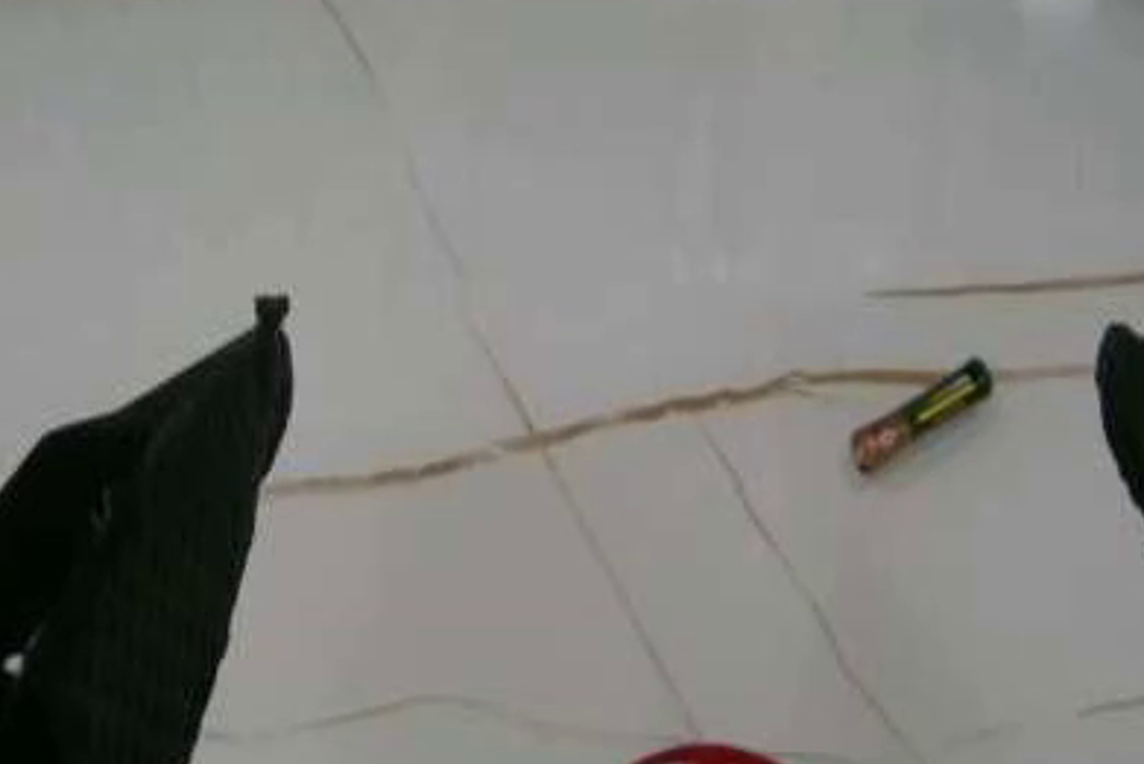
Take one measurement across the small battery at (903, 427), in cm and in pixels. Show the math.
True size ~ 4.4 cm
Edges: (853, 459), (989, 373)
Apparent size = sqrt((989 - 853)**2 + (459 - 373)**2) = 161 px
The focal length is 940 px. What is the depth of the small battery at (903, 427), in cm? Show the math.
Depth = focal length * true size / apparent size = 940 * 4.4 / 161 = 25.7 cm
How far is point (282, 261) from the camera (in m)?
0.341
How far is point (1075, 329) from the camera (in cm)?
27.6
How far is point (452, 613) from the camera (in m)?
0.246
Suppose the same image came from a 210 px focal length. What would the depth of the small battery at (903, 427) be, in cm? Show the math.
Depth = focal length * true size / apparent size = 210 * 4.4 / 161 = 5.7 cm
